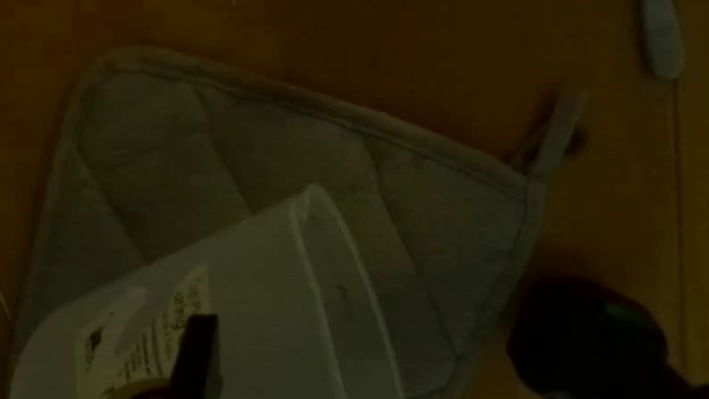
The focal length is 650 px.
Relative to the camera, pixel 350,185 sits at a depth of 28 centimetres.
Pixel 30,90 and pixel 350,185 are 14 centimetres apart.
The distance between the camera and pixel 81,76 comes out to 27 centimetres.
The range from the camera to pixel 30,90 is 27 centimetres.
The distance from the camera to pixel 616,176 is 30 centimetres.
The direct distance between pixel 625,89 and pixel 81,76 works out to 22 centimetres.
Pixel 625,89 lies at roughly 29 centimetres from the camera.
